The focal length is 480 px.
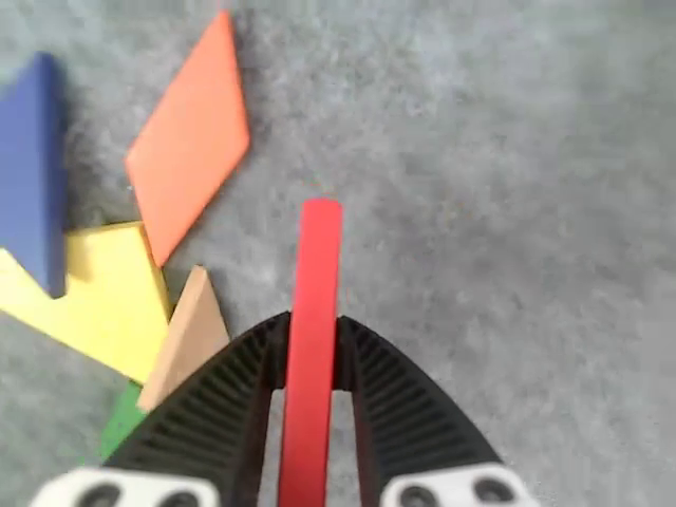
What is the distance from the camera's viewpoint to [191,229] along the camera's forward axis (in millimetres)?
155

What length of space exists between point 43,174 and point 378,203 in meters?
0.098

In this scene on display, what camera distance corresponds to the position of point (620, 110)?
0.487 ft

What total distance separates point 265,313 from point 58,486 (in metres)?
0.099

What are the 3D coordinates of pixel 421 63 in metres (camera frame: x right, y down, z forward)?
(0.026, -0.054, 0.140)

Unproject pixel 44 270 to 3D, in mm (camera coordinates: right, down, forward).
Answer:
(-83, 7, 139)

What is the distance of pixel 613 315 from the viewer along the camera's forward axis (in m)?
0.177

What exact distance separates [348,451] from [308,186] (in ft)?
0.362

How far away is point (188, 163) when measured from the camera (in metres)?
0.139

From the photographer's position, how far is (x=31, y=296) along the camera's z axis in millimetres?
150

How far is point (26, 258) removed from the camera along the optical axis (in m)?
0.139

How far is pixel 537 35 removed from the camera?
5.51 inches

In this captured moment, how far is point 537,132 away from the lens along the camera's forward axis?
5.88 inches

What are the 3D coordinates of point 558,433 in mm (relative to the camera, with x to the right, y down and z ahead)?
(90, 74, 193)

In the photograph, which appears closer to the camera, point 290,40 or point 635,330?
point 290,40

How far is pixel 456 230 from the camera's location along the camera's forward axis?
0.524ft

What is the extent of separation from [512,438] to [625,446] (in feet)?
0.158

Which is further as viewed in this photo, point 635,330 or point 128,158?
point 635,330

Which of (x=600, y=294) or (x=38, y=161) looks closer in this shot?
(x=38, y=161)

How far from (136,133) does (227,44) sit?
38 millimetres

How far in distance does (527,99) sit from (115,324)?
14.7 cm
